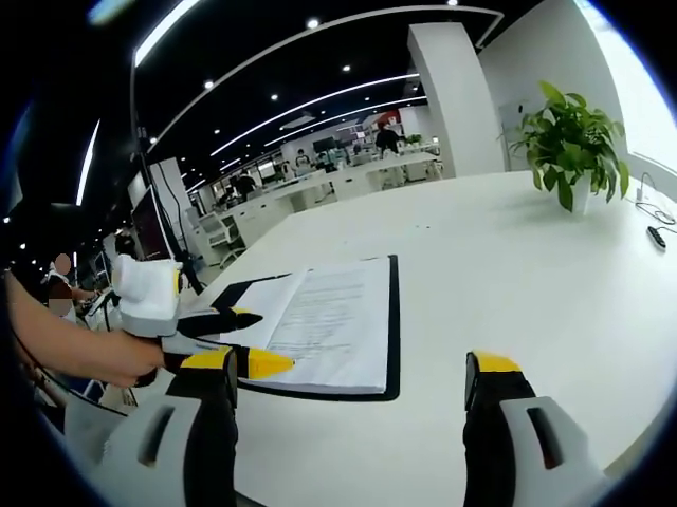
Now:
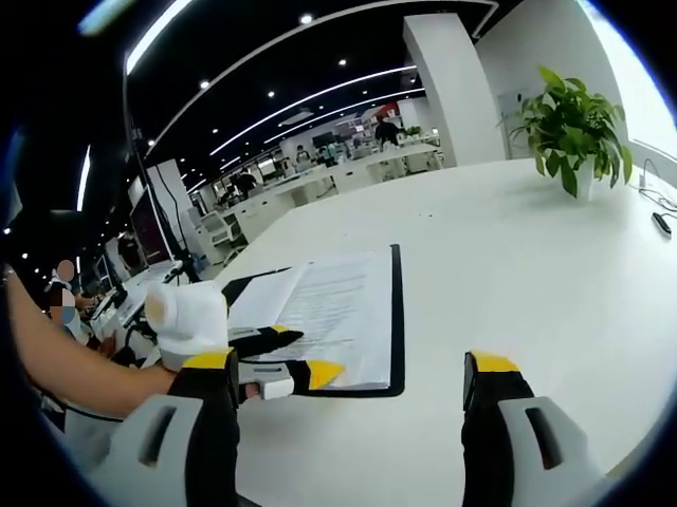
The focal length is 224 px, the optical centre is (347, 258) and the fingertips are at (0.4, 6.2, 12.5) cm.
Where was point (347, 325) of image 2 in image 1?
[344, 332]
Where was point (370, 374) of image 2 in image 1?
[367, 378]
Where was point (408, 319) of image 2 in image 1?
[404, 326]
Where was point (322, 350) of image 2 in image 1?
[319, 353]
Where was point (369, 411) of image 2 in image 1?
[366, 414]
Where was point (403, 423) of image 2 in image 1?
[400, 426]
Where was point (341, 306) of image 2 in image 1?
[338, 313]
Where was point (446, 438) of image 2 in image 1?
[442, 443]
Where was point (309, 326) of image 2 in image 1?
[307, 330]
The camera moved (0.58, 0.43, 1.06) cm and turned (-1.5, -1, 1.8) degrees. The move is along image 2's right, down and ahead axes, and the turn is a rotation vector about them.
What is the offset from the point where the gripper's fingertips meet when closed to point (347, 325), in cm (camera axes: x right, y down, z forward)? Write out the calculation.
In image 1: (344, 332)
Lens distortion: small
With the camera's turn undone = (344, 332) rotated by (1.5, 1, -1.8) degrees = (350, 326)
Shift in x = 350 − 347 = 3 px, too small to triangulate
Depth ≈ 28.9 cm
Right of the camera ≈ 0.0 cm
Down from the camera ≈ 9.0 cm
Offset = (right, down, depth) − fingertips = (0.0, 9.0, 28.9) − (0.4, 6.2, 12.5) = (-0.4, 2.8, 16.4) cm
Between the fingers? no
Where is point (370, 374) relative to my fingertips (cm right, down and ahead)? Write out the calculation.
In image 1: (367, 378)
Lens distortion: too large to triangulate
Depth ≈ 21.1 cm
Right of the camera ≈ 2.4 cm
Down from the camera ≈ 12.1 cm
Offset = (right, down, depth) − fingertips = (2.4, 12.1, 21.1) − (0.4, 6.2, 12.5) = (2.0, 5.9, 8.6) cm
Between the fingers? no
